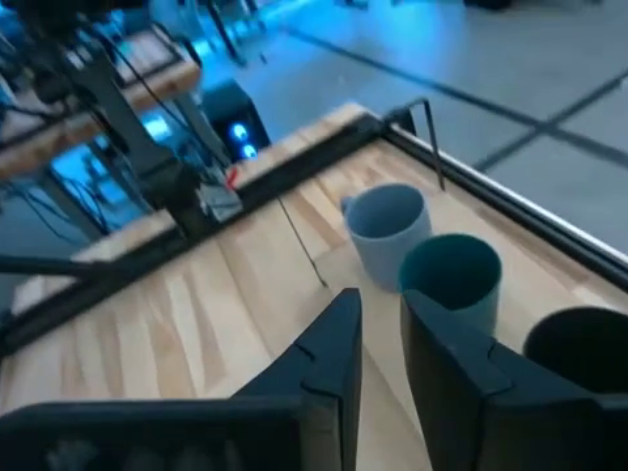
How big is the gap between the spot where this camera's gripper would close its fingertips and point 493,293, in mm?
221

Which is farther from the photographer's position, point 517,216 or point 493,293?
point 517,216

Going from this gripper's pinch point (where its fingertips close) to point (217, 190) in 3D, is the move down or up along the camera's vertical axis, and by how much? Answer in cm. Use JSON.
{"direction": "up", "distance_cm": 9.5}

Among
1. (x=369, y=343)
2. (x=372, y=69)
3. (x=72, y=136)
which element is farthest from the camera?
(x=372, y=69)

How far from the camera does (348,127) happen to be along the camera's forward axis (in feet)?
2.72

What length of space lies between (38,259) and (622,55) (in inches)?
109.66

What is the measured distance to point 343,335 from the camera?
7.7 cm

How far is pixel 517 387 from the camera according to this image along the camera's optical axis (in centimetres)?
6.0

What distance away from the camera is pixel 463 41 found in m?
2.98

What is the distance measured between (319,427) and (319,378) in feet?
0.09

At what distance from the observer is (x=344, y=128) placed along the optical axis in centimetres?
83.0

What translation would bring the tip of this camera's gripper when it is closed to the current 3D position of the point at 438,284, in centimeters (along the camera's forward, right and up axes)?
(26.7, 9.3, -2.6)

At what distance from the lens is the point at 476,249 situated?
0.34 metres

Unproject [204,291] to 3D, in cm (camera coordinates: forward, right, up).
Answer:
(66.2, -16.3, -8.4)

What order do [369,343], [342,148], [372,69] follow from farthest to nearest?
[372,69] → [342,148] → [369,343]

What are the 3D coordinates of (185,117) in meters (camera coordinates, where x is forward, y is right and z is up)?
(1.642, -0.479, 0.445)

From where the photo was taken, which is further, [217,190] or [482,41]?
[482,41]

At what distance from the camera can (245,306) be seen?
0.60 meters

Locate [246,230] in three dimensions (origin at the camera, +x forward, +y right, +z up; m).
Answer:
(0.733, -0.112, 0.008)

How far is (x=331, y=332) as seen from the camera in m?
0.08

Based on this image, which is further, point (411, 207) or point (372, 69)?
point (372, 69)

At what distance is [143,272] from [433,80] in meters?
2.48

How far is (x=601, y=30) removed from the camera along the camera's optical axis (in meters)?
2.44

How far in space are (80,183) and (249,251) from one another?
1.40 meters

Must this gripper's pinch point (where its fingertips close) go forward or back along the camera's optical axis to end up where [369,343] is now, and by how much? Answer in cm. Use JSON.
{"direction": "forward", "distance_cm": 32.6}

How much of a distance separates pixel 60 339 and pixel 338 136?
579mm

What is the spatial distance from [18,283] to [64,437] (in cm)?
96.1
